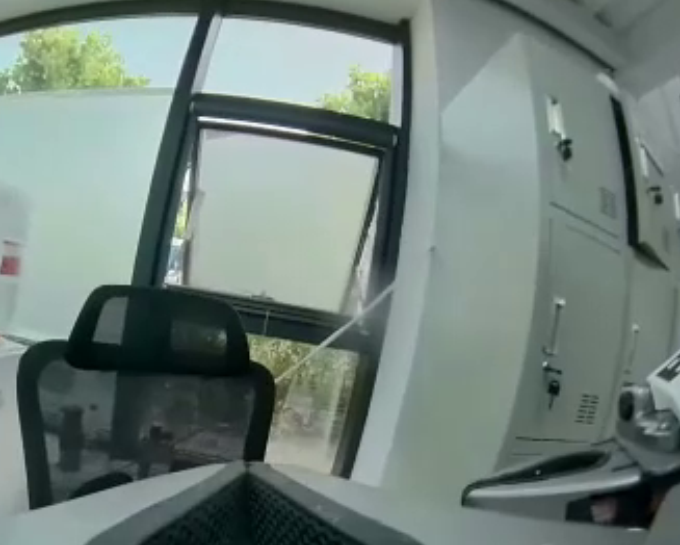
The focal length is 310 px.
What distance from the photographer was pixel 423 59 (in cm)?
123.7

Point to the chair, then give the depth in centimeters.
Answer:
(150, 408), 45.9 centimeters

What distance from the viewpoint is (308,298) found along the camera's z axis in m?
1.304

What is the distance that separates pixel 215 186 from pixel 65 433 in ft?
3.632

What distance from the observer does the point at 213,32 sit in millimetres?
1203

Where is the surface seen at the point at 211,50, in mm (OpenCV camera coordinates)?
(-504, -1025, 1209)

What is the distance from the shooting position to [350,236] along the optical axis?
1.353 metres

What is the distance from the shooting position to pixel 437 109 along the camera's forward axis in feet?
3.578

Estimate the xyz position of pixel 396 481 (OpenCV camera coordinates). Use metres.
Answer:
(0.192, 0.582, 0.808)

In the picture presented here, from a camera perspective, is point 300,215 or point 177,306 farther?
point 300,215

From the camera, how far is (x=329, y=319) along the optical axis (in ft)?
3.849

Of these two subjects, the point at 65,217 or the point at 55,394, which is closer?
the point at 55,394

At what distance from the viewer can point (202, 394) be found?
1.764 ft

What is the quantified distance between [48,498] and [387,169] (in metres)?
1.432

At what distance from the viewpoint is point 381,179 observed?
1.307 metres

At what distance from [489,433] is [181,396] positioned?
60.4 cm

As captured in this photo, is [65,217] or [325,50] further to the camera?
[325,50]

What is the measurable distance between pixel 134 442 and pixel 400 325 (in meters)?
0.880
